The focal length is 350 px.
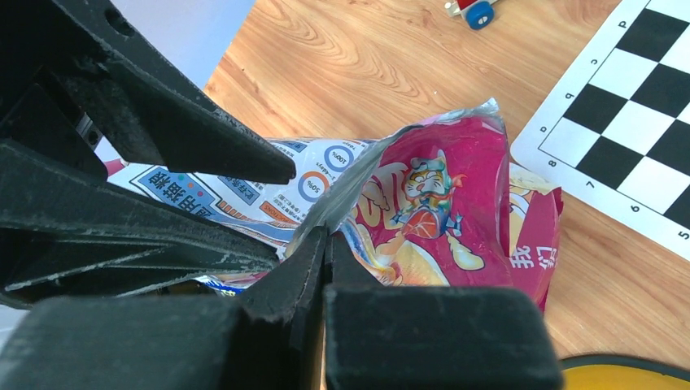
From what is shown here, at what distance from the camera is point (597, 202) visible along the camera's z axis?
1.021 ft

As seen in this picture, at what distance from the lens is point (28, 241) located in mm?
105

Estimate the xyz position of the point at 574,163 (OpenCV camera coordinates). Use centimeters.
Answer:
(21.8, -2.7, 32.4)

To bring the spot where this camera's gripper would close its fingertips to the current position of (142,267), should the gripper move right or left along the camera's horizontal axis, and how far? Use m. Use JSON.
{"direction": "left", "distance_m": 0.066}

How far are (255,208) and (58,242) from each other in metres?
0.135

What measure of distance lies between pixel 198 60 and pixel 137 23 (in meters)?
0.110

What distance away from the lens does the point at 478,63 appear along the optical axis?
38.1 centimetres

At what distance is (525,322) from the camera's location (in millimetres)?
32

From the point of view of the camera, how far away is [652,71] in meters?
0.304

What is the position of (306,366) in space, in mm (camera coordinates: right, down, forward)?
(-7, 34, 68)

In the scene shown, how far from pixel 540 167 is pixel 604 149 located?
0.175 ft

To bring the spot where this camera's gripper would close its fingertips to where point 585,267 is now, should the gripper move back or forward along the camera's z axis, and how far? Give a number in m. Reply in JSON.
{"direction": "forward", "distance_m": 0.161}

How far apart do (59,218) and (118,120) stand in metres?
0.057

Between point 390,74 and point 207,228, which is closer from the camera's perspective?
point 207,228

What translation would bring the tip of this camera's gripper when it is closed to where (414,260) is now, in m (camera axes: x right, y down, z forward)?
(0.040, 0.013, 0.011)

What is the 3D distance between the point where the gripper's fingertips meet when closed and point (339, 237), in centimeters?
2.0

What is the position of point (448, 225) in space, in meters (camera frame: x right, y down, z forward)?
(0.045, 0.014, 0.145)

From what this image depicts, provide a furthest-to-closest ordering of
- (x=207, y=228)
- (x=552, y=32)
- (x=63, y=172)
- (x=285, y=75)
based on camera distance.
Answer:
(x=285, y=75) > (x=552, y=32) > (x=207, y=228) > (x=63, y=172)

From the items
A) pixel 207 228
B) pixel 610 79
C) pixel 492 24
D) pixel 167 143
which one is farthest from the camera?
pixel 492 24

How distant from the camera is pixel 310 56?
19.62 inches

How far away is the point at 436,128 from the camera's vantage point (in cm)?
11.6

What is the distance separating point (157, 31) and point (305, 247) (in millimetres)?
575

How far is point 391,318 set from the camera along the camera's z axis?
0.105 ft

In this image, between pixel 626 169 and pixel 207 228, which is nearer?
pixel 207 228

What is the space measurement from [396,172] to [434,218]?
3.0 centimetres

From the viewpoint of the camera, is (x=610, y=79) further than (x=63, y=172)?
Yes

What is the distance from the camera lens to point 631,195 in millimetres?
300
